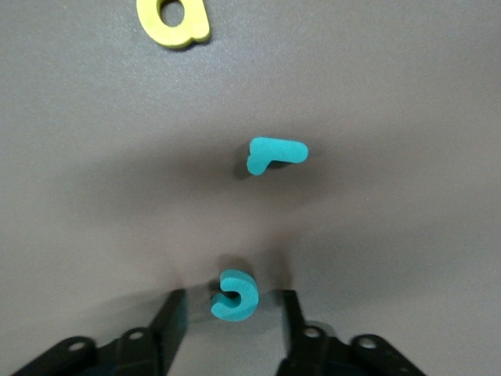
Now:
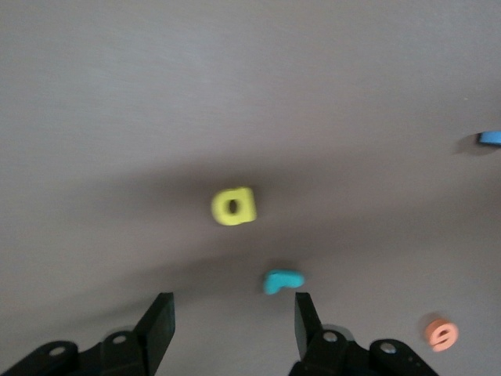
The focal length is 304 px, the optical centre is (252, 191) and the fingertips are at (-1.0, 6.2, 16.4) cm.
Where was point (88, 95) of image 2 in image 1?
out of view
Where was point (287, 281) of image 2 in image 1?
[281, 151]
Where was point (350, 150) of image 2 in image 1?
out of view
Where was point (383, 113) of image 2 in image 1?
out of view
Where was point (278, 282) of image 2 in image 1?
[266, 152]
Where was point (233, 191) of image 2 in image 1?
out of view
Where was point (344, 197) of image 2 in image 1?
out of view
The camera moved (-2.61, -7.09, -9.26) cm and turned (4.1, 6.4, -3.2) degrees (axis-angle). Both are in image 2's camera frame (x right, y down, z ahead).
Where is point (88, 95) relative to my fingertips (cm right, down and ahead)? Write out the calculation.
Match in image 1: out of view, so can't triangulate
Depth by eye ≈ 18.4 cm
Right of the camera ≈ -10.1 cm
Down from the camera ≈ -5.8 cm
Offset = (right, down, depth) − fingertips = (-10.1, -5.8, 18.4) − (-1.0, 6.2, 16.4) = (-9.1, -12.0, 2.0) cm
Would closing now pinch that exact spot? no
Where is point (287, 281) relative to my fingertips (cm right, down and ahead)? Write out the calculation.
Match in image 1: (281, 151)
Lens distortion: small
Corrected for the turn = (281, 151) rotated by (-4.1, -6.4, 3.2) degrees = (248, 174)
Parallax in y = 174 − 281 = -107 px
Pixels from centre = 174 − 191 = -17 px
Depth = (focal length × move down − pixels from centre × move ahead) / parallax = (304 × (-7.09) − (-17) × (-9.26)) / (-107) = (-2155.36 − 157.42) / (-107) = -2312.78 / (-107) = 21.6 cm
Right of the camera = (x − centre x) × depth / focal length = (287 − 252) × 21.6 / 304 = 2.5 cm
Down from the camera = (y − centre y) × depth / focal length = (281 − 191) × 21.6 / 304 = 6.4 cm
Offset = (right, down, depth) − fingertips = (2.5, 6.4, 21.6) − (-1.0, 6.2, 16.4) = (3.5, 0.2, 5.2) cm
Would closing now pinch that exact spot? no
